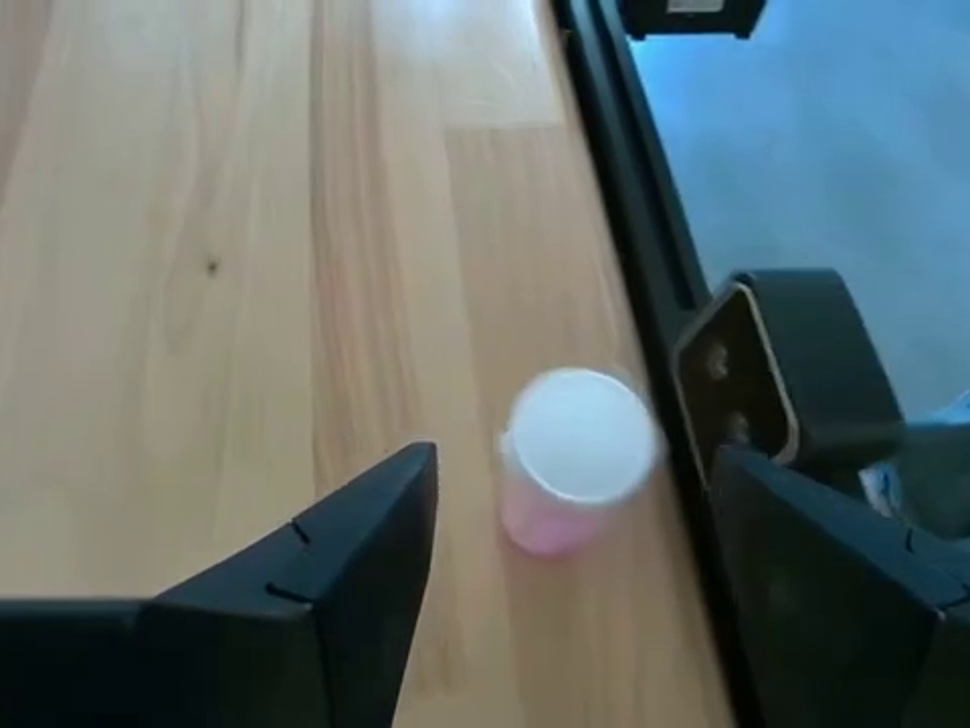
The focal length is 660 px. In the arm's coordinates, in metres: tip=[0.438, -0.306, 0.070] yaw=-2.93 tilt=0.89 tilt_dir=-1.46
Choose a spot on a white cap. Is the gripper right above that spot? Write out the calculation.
White cap: at (583, 427)
Where the gripper would land: (565, 502)
Gap right in the picture ≈ 0.004 m
Gap up in the picture ≈ 0.013 m
Picture right, in the arm's axes = (cos(yaw), sin(yaw)) = (cos(-2.93), sin(-2.93)) = (-0.978, -0.210)
Picture up, in the arm's axes = (-sin(yaw), cos(yaw)) = (0.210, -0.978)
Move = gap right · picture right + gap up · picture up = 0.004 · (-0.978, -0.210) + 0.013 · (0.210, -0.978) = (-0.001, -0.014) m
Target = tip + move = (0.438, -0.306) + (-0.001, -0.014) = (0.437, -0.320) m
Distance to move = √((-0.001)² + (-0.014)²) = 0.014 m
Lined up (within 0.02 m)? 0.014 < 0.02, so yes
